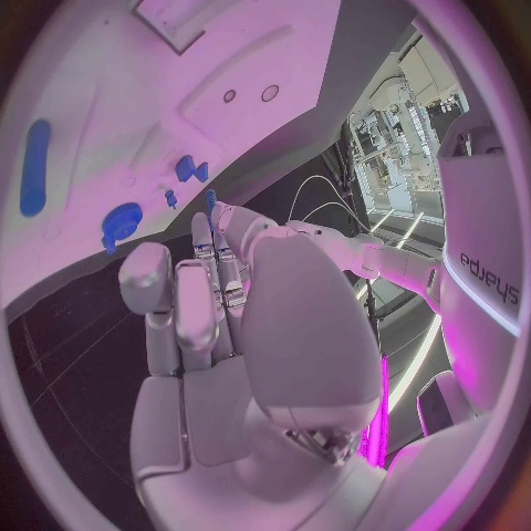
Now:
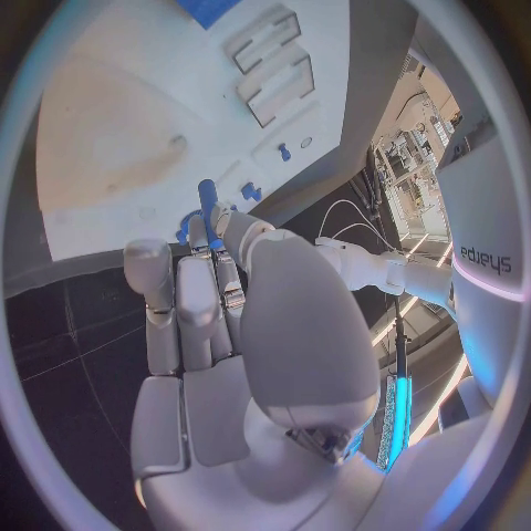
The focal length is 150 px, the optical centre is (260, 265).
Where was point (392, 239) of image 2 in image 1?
[361, 215]
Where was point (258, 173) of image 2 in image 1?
[198, 140]
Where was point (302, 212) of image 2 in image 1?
[267, 189]
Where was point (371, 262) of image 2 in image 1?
[347, 247]
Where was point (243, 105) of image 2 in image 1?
[146, 22]
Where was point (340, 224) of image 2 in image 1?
[312, 203]
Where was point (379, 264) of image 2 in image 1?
[355, 249]
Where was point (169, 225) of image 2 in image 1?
[89, 231]
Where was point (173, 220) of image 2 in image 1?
[90, 225]
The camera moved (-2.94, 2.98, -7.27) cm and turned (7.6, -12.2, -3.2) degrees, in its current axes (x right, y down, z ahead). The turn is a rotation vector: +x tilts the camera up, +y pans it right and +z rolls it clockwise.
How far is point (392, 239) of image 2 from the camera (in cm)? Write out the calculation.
In image 1: (361, 215)
Lens distortion: too large to triangulate
Depth ≈ 104.3 cm
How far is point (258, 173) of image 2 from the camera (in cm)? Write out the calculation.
In image 1: (198, 140)
Lens distortion: too large to triangulate
Depth ≈ 23.8 cm
